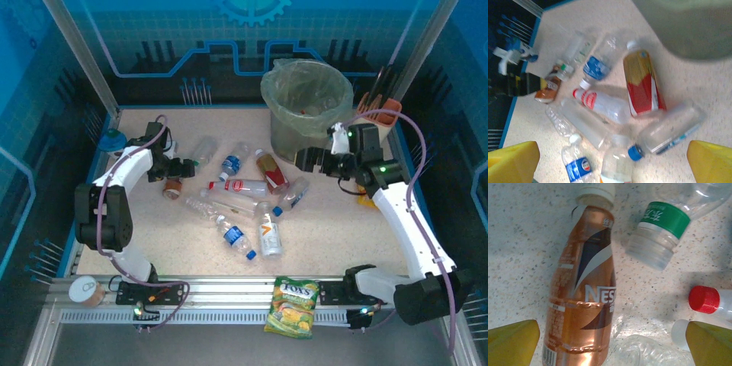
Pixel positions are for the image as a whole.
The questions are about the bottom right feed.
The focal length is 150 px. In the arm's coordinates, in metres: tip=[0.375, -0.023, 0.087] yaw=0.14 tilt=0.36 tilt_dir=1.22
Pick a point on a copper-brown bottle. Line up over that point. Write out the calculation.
Copper-brown bottle: at (583, 297)
Where the gripper would land: (607, 314)
Error right in the image ≈ -0.017 m
Error up in the image ≈ 0.015 m
Image right, in the arm's axes = (cos(yaw), sin(yaw)) = (cos(0.14), sin(0.14)) = (0.990, 0.140)
Image up, in the arm's axes = (-sin(yaw), cos(yaw)) = (-0.140, 0.990)
Move = error right × image right + error up × image up = -0.017 × (0.990, 0.140) + 0.015 × (-0.140, 0.990) = (-0.019, 0.012) m
New position = tip + move = (0.375, -0.023) + (-0.019, 0.012) = (0.356, -0.011) m
Distance to move = √((-0.019)² + 0.012²) = 0.022 m
Lined up to begin with (within 0.02 m)? 0.022 ≥ 0.02, so no
